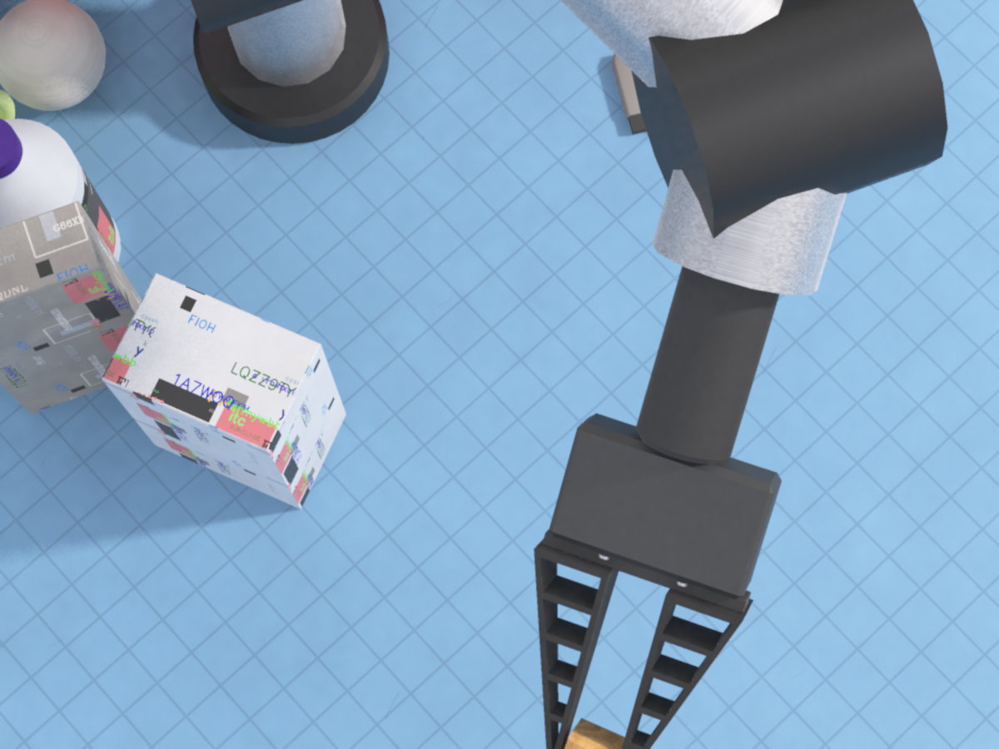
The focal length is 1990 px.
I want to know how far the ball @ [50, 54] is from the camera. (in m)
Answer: ~1.151 meters.
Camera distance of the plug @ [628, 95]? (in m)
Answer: ~1.199 meters.
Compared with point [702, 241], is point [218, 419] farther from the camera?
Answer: Yes.
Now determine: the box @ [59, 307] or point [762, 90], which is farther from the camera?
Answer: The box @ [59, 307].
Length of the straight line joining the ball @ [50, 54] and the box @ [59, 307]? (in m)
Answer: ~0.205 meters.
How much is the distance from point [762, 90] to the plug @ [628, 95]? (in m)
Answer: ~0.473 meters.
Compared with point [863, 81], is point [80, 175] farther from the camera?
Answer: Yes.
